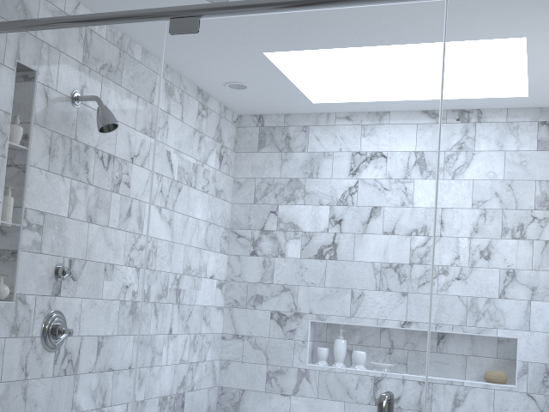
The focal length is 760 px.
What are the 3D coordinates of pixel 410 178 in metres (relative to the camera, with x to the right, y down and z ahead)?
(1.19, -0.24, 6.80)

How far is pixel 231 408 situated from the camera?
600 centimetres

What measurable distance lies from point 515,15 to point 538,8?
171 millimetres

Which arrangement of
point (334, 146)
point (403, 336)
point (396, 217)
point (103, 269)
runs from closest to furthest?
point (103, 269)
point (403, 336)
point (396, 217)
point (334, 146)

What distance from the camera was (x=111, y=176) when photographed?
613 centimetres

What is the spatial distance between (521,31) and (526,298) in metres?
2.15

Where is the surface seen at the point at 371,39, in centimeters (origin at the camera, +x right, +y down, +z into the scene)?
(81, -140, 653)

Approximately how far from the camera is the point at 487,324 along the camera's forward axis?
6020 millimetres

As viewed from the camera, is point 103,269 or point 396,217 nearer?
point 103,269

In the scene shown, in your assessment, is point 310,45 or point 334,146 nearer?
point 310,45

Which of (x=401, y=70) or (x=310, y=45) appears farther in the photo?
(x=401, y=70)

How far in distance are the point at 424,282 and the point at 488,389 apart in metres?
0.98

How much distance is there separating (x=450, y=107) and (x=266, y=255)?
7.11ft

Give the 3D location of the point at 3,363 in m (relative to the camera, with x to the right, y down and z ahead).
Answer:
(-1.81, 1.06, 4.96)

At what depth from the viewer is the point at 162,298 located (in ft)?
19.4

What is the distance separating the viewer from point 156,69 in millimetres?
6932

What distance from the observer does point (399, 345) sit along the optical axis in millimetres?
6083

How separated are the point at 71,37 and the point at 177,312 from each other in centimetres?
262

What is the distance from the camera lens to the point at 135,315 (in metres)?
5.64

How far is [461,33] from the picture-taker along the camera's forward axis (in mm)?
6423

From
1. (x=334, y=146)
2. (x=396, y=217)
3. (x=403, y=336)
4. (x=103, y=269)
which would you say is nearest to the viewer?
(x=103, y=269)

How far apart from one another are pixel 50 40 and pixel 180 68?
3.93 feet

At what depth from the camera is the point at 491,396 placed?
225 inches
